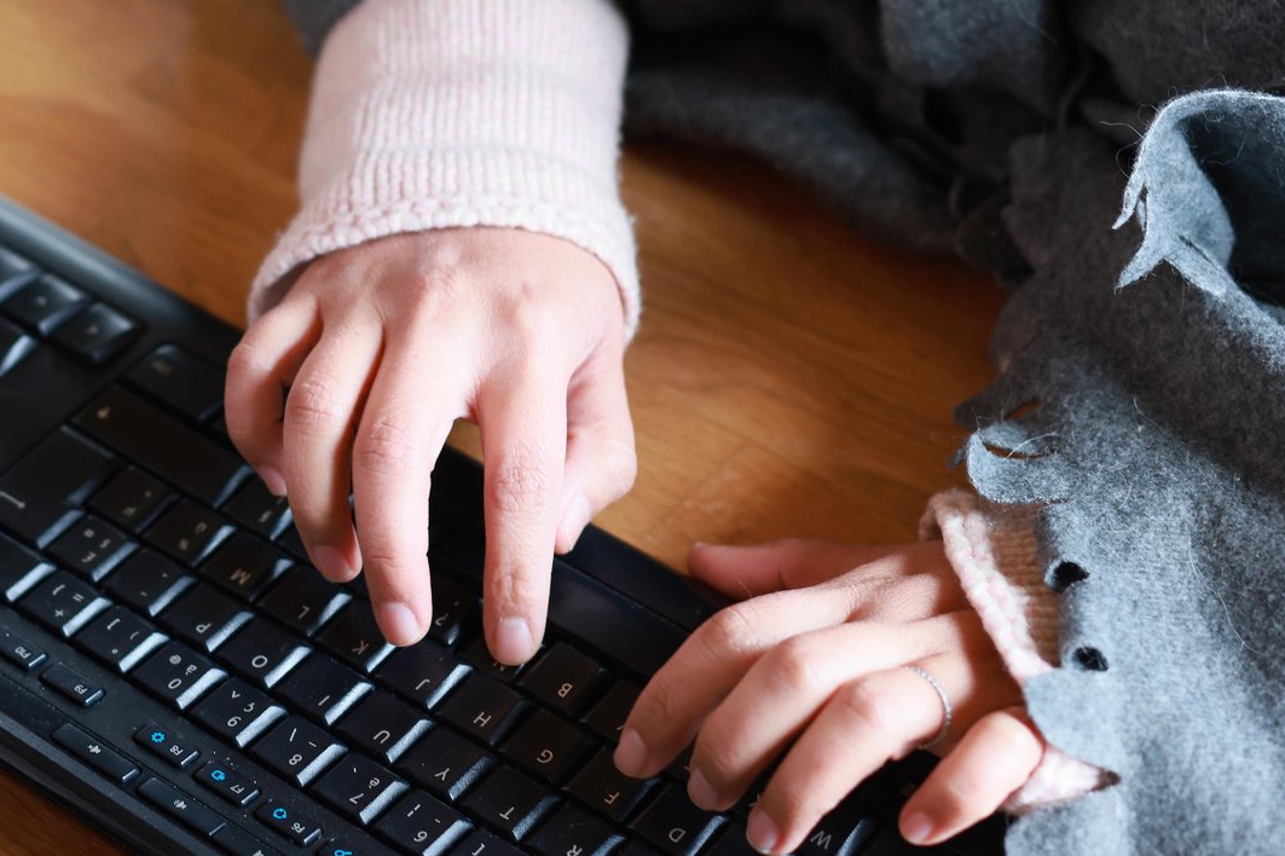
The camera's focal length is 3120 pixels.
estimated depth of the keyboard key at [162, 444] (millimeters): 791
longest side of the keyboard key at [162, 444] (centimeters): 4
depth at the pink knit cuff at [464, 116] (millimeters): 825
